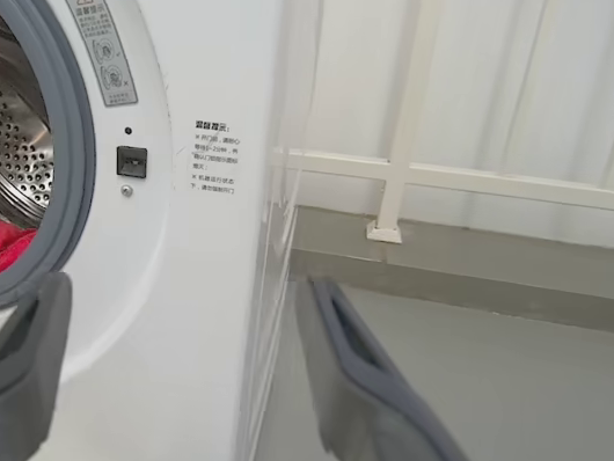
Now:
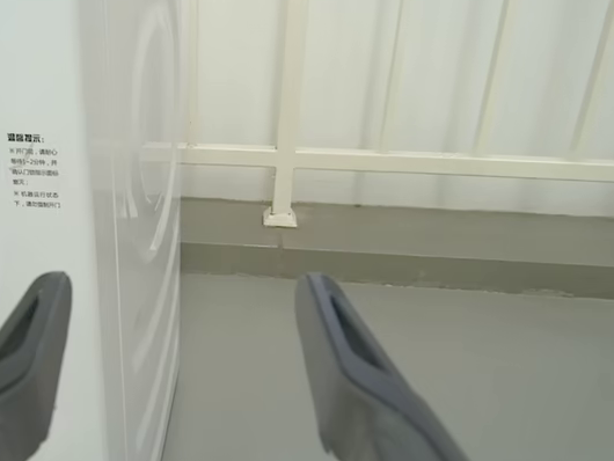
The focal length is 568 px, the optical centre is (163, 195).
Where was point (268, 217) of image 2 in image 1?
[371, 230]
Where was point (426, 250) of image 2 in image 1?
[541, 281]
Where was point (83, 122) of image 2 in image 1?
[270, 115]
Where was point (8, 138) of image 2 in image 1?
[196, 125]
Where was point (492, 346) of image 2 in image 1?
[608, 388]
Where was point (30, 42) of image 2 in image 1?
[232, 38]
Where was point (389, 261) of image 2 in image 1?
[500, 288]
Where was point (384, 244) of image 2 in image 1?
[494, 270]
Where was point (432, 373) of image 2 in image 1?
[541, 407]
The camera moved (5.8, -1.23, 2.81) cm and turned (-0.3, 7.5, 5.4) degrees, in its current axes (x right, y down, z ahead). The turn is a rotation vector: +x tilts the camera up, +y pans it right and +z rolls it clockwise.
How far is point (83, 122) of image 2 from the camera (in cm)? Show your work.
Match in image 1: (270, 115)
Lens distortion: small
With the camera's turn undone = (270, 115) rotated by (0.3, -7.5, -5.4) degrees = (187, 107)
Shift in x = 187 - 83 = 104 px
Pixels from centre = 187 - 163 = 24 px
Depth = (focal length * move right - pixels from centre * move ahead) / shift = (568 * 5.8 - 24 * 2.81) / 104 = (3294.4 - 67.44) / 104 = 3226.96 / 104 = 31.0 cm
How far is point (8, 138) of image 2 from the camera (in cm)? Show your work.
Match in image 1: (196, 125)
Lens distortion: small
With the camera's turn undone = (196, 125) rotated by (0.3, -7.5, -5.4) degrees = (115, 123)
Shift in x = 115 - 8 = 107 px
Pixels from centre = 115 - 163 = -48 px
Depth = (focal length * move right - pixels from centre * move ahead) / shift = (568 * 5.8 - (-48) * 2.81) / 107 = (3294.4 - (-134.88)) / 107 = 3429.28 / 107 = 32.0 cm
